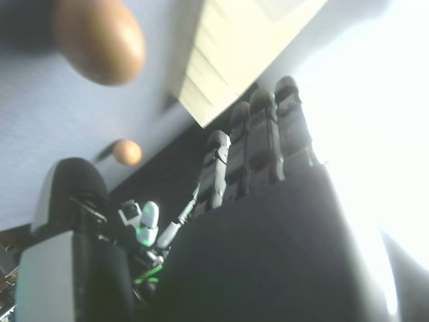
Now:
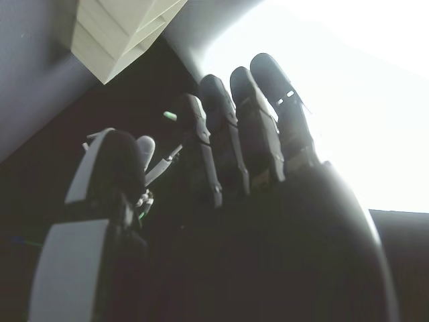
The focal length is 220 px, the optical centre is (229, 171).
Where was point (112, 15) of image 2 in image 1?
[216, 69]
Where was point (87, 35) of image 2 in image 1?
[193, 87]
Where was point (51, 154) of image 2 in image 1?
[154, 181]
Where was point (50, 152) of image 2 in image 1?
[153, 180]
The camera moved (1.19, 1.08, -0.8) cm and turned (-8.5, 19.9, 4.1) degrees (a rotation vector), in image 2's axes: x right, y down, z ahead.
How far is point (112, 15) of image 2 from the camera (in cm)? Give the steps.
Match in image 1: (216, 69)
Lens distortion: small
Corrected for the turn = (216, 69) rotated by (8.5, -19.9, -4.1) degrees = (119, 17)
Shift in x = 119 − 112 = 7 px, too small to triangulate
Depth ≈ 23.7 cm
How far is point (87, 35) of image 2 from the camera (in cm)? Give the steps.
Match in image 1: (193, 87)
Lens distortion: small
Corrected for the turn = (193, 87) rotated by (8.5, -19.9, -4.1) degrees = (90, 38)
Shift in x = 90 − 87 = 3 px, too small to triangulate
Depth ≈ 29.4 cm
